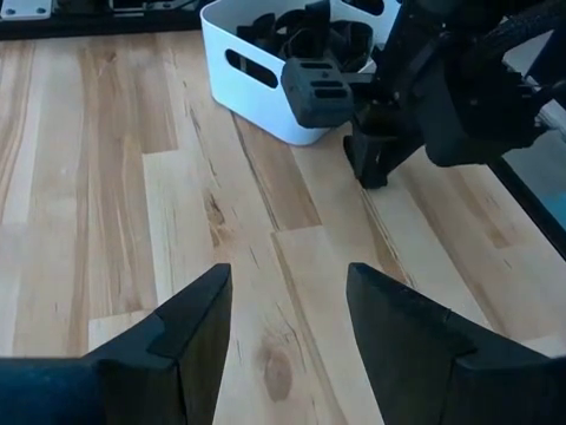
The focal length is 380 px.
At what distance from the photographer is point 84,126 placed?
33.8cm

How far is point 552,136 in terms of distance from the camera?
1.915 metres

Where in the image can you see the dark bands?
[285, 28]

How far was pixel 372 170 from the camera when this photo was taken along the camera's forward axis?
323 mm

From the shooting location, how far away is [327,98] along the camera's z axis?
24.4 cm

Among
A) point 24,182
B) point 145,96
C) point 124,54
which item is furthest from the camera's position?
point 124,54

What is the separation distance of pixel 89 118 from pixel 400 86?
273 mm

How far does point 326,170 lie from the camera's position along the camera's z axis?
1.125 feet

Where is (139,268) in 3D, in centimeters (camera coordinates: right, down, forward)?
(-10.1, 3.9, 26.2)

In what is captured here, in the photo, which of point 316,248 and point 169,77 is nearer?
point 316,248

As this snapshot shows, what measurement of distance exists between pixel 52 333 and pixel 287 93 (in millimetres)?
213

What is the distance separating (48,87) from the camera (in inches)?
14.29

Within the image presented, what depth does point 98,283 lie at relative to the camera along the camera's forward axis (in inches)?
9.87

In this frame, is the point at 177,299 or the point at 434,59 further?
the point at 434,59

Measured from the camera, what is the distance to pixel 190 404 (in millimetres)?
63

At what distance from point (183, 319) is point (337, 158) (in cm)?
30.1

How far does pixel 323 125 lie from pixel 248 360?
15.6cm

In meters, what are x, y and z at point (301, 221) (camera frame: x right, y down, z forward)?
(0.014, 0.007, 0.305)
